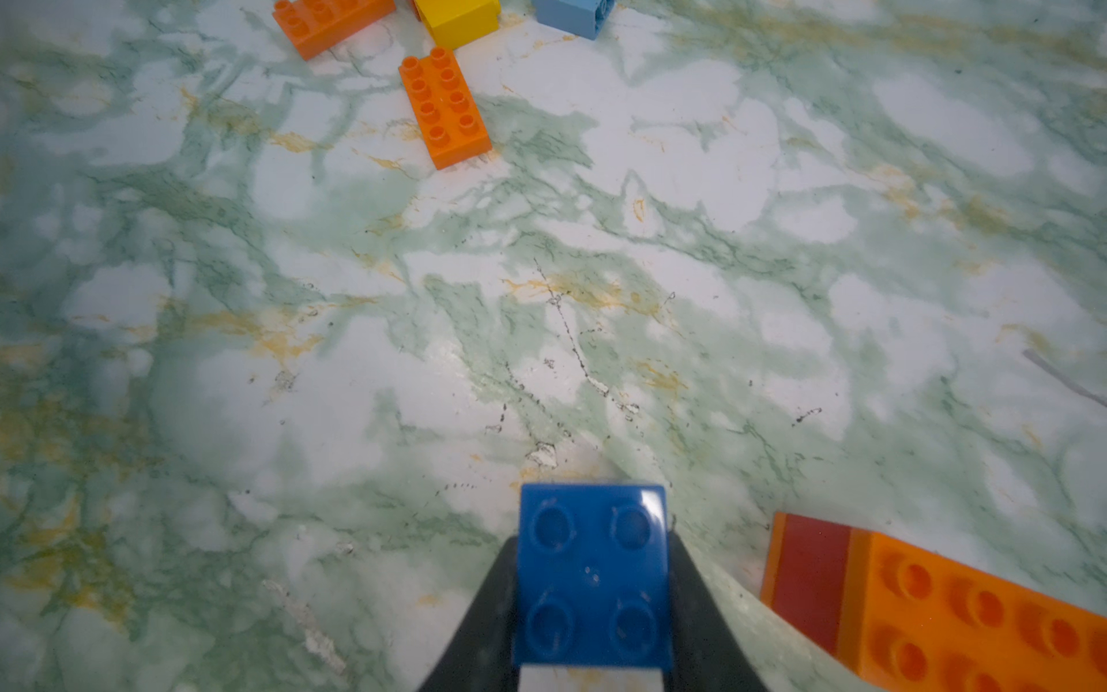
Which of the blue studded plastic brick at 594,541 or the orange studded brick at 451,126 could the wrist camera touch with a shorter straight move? the blue studded plastic brick
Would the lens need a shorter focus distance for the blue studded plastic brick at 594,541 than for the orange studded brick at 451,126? yes
